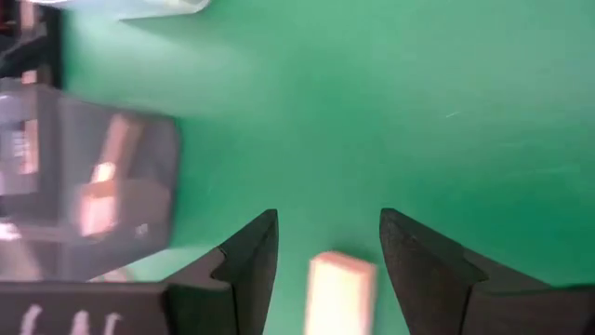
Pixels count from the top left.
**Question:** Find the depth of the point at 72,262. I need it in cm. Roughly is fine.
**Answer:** The depth is 21 cm.

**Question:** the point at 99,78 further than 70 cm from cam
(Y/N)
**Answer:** N

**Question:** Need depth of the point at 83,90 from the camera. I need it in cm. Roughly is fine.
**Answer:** It's 36 cm away.

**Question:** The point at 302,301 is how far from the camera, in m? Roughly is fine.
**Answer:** The point at 302,301 sits about 0.20 m away.

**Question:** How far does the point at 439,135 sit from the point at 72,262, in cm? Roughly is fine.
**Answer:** I'd say 24 cm.

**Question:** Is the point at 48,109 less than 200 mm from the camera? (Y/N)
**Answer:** N

